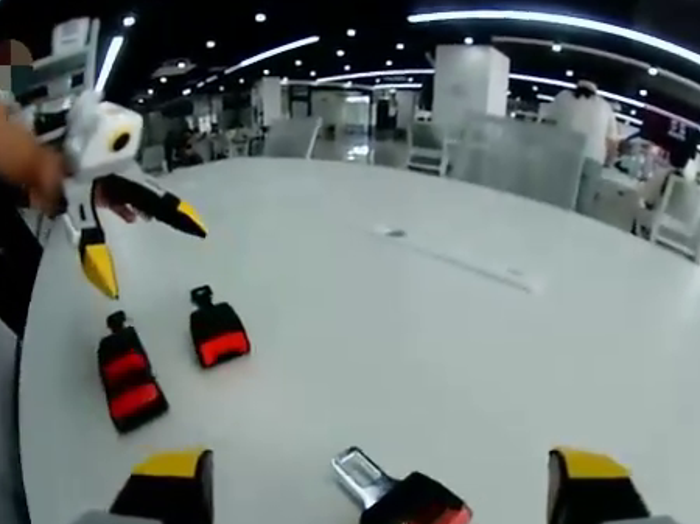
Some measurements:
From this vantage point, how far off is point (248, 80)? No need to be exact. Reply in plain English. That's 582cm.
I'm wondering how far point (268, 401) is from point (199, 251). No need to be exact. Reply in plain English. roughly 37cm
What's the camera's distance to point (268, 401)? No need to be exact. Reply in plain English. About 24cm from the camera.
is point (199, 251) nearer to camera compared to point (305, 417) nope
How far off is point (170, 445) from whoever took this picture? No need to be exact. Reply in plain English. About 19cm.
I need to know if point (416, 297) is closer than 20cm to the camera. nope
